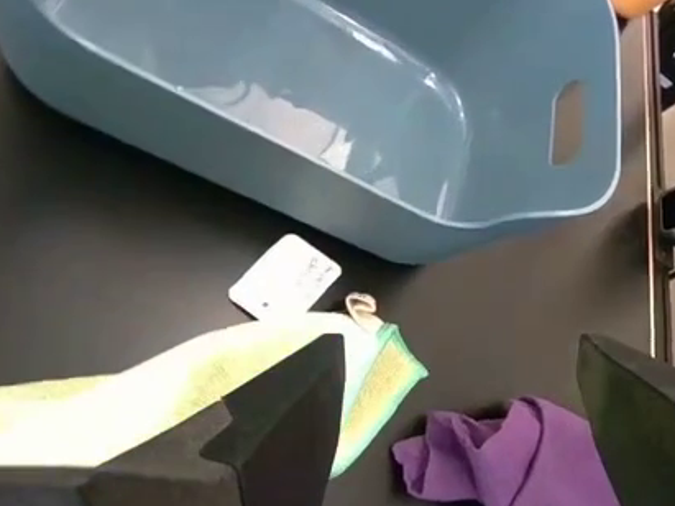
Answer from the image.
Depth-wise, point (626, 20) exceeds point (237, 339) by thirty centimetres.
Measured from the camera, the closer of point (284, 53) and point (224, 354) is point (224, 354).
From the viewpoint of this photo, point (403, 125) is thirty-four centimetres away.
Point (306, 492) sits eight centimetres from the camera.
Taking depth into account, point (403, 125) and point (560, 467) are twenty-two centimetres apart.
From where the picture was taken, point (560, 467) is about twenty-eight centimetres away.
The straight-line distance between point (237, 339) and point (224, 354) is one centimetre.
